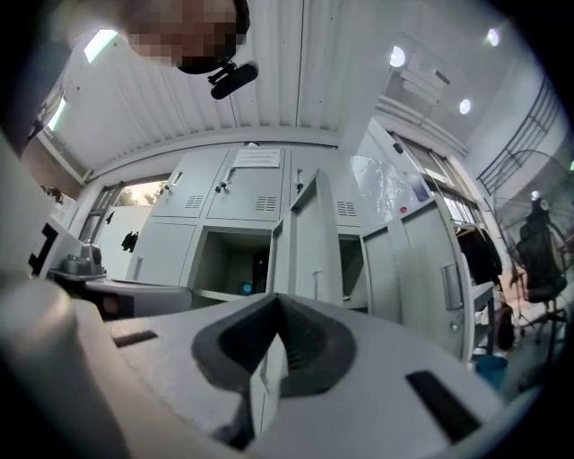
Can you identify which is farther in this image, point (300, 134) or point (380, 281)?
point (300, 134)

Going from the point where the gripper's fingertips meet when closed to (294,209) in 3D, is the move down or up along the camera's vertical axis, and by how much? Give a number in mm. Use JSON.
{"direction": "up", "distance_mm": 94}

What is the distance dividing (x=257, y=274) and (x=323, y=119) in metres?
1.735

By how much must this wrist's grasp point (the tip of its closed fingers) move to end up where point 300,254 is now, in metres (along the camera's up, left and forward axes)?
(0.009, -0.041, 0.119)

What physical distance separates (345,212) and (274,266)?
309 millimetres

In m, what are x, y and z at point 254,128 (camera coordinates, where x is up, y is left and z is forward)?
(1.185, 0.312, 1.385)

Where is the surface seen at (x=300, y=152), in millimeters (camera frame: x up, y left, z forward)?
(369, -99, 608)

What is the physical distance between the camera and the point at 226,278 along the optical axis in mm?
615

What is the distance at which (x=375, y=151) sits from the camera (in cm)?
144.2

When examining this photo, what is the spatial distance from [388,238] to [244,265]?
1.964 ft

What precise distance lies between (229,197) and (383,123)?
4.281 m

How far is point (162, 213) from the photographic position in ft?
1.496

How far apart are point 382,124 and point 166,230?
4.526m

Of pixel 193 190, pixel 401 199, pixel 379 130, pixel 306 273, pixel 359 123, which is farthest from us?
pixel 379 130

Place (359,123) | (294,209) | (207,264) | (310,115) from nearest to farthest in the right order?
(294,209)
(207,264)
(359,123)
(310,115)

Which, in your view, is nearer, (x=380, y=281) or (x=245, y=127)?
(x=380, y=281)

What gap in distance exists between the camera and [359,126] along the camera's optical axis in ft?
3.565

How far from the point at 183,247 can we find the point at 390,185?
103.0 cm

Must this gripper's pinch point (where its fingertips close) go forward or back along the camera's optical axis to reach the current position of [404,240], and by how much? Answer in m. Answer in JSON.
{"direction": "forward", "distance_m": 0.161}

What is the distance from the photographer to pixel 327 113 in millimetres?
1211

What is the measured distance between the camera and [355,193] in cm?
49.3

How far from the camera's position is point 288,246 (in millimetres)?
249

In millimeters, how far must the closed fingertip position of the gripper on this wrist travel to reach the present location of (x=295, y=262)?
128

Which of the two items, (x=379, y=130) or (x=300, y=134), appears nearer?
(x=300, y=134)

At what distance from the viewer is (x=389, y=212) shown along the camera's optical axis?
0.549m

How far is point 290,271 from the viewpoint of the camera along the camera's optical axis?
22.3cm

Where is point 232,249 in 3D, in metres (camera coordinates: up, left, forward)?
(-0.102, 0.228, 0.623)
